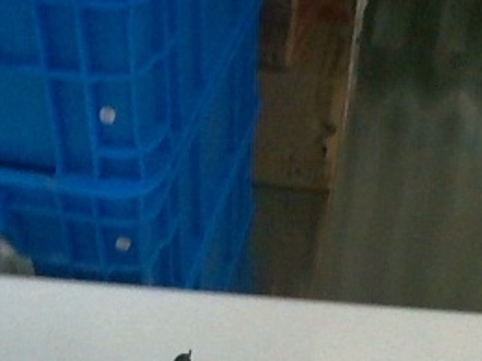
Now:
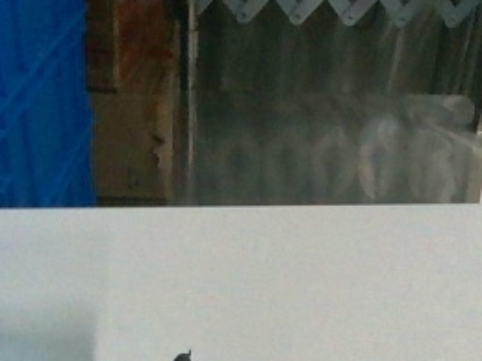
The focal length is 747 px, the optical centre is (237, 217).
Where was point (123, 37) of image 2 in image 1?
[300, 8]
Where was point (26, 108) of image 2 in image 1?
[199, 130]
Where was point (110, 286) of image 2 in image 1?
out of view
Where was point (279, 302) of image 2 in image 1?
out of view
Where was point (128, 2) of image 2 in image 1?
out of view
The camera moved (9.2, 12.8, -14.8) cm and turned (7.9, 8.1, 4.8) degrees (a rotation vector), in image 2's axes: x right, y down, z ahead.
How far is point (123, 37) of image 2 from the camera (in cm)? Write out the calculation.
Same point in image 1: (300, 8)
Lens distortion: small
Corrected for the turn = (300, 8) rotated by (-7.9, -8.1, -4.8) degrees = (181, 116)
Parallax in y = 116 - 37 = 79 px
Pixels from centre = 116 - 217 = -101 px
Depth = (focal length * move down - pixels from centre * move ahead) / parallax = (747 * 12.8 - (-101) * (-14.8)) / 79 = (9561.6 - 1494.8) / 79 = 8066.8 / 79 = 102.1 cm
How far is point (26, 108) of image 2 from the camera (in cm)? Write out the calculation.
Same point in image 1: (199, 130)
Lens distortion: small
Corrected for the turn = (199, 130) rotated by (-7.9, -8.1, -4.8) degrees = (89, 241)
Parallax in y = 241 - 108 = 133 px
Pixels from centre = 241 - 217 = 24 px
Depth = (focal length * move down - pixels from centre * move ahead) / parallax = (747 * 12.8 - 24 * (-14.8)) / 133 = (9561.6 - (-355.2)) / 133 = 9916.8 / 133 = 74.6 cm
